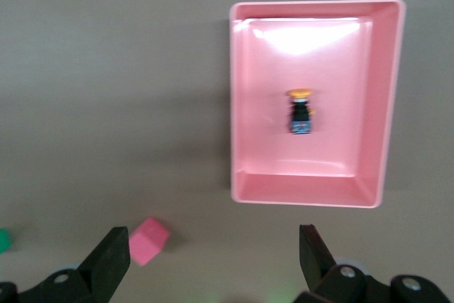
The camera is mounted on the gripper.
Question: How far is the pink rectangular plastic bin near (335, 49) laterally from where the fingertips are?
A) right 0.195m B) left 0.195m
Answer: A) right 0.195m

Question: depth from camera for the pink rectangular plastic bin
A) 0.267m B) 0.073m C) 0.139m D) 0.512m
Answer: D) 0.512m

